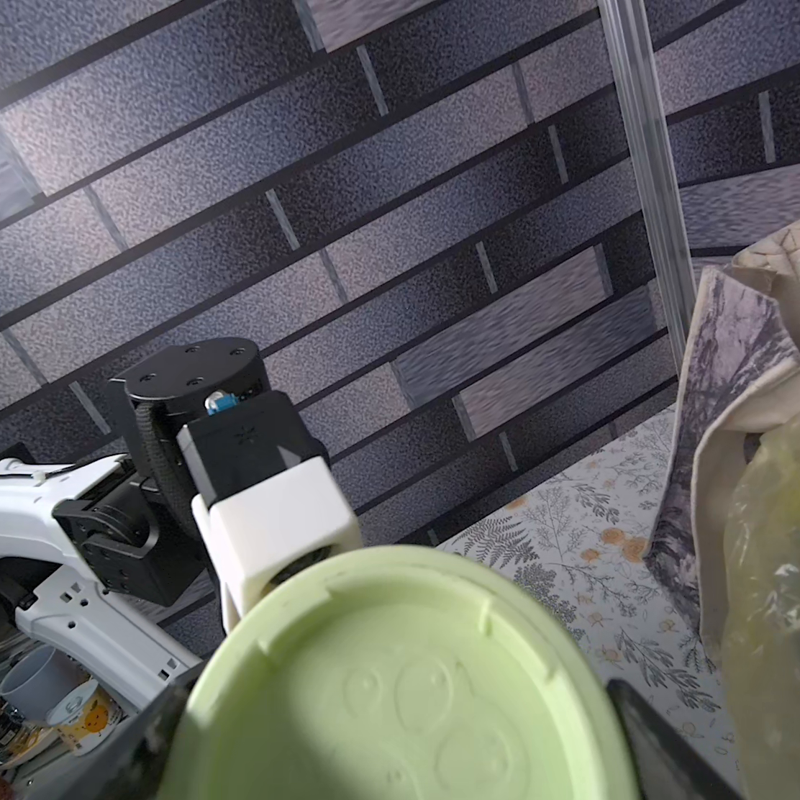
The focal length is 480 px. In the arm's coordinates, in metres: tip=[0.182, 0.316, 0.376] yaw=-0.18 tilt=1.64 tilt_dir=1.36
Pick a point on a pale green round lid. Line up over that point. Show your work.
Pale green round lid: pixel (398, 724)
Where the gripper would land: (391, 711)
Gap right in the picture: about 0.003 m
Gap up in the picture: about -0.006 m
Picture right, in the arm's axes = (cos(yaw), sin(yaw)) = (cos(-0.18), sin(-0.18)) = (0.984, -0.179)
Picture up, in the arm's axes = (-sin(yaw), cos(yaw)) = (0.179, 0.984)
Move = gap right * picture right + gap up * picture up = 0.003 * (0.984, -0.179) + (-0.006) * (0.179, 0.984) = (0.002, -0.006) m
Goal = tip + move = (0.182, 0.316) + (0.002, -0.006) = (0.184, 0.310) m
Distance to move = sqrt(0.002^2 + (-0.006)^2) = 0.006 m
Lined up already (within 0.02 m)? 0.006 < 0.02, so yes
